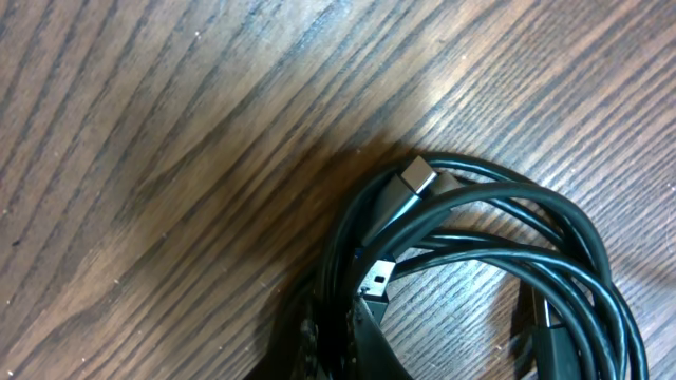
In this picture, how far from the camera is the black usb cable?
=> Somewhere near 100mm.
